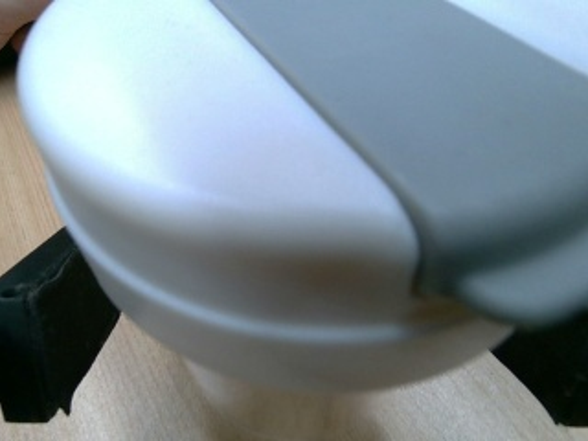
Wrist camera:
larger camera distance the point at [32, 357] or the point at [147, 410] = The point at [147, 410]
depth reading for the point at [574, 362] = 6.9 cm
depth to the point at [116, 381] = 13.3 cm
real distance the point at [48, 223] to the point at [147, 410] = 10.1 cm
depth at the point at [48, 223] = 17.4 cm
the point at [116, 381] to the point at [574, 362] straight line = 12.9 cm
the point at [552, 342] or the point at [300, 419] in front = The point at [552, 342]
